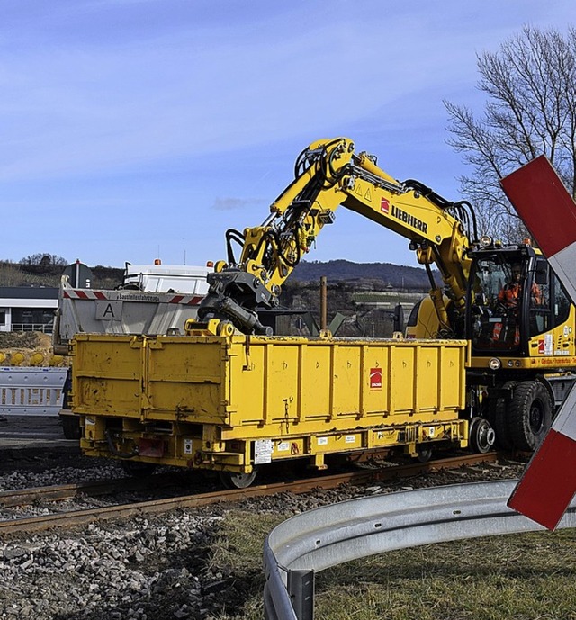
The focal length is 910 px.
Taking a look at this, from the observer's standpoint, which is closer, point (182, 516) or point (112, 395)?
point (182, 516)

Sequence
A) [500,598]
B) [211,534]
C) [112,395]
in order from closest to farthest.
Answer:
[500,598], [211,534], [112,395]

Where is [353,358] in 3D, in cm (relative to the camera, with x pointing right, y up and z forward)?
(80, -60, 1115)

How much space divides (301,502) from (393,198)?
5.69 meters

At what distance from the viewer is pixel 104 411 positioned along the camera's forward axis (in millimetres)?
10992

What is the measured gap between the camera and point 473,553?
7.02 metres

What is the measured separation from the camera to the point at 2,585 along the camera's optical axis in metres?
6.64

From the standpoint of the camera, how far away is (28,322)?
243 feet

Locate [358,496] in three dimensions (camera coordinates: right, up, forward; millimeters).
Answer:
(850, -2242, 10914)

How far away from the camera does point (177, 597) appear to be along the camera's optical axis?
20.5 feet

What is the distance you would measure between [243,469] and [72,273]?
10039 mm

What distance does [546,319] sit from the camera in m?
15.0

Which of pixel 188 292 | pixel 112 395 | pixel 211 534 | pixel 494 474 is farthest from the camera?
pixel 188 292

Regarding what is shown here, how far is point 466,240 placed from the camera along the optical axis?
51.6 ft

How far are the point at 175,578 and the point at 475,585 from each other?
2.21 metres

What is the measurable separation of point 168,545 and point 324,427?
130 inches

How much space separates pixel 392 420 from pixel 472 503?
5438 mm

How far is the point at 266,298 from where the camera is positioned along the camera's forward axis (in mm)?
11586

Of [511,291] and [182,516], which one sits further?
[511,291]

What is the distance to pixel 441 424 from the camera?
1282 centimetres

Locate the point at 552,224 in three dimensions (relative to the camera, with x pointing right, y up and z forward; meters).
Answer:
(1.14, 0.37, 3.92)

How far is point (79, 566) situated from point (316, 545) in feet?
8.35

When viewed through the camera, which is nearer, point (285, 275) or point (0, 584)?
point (0, 584)
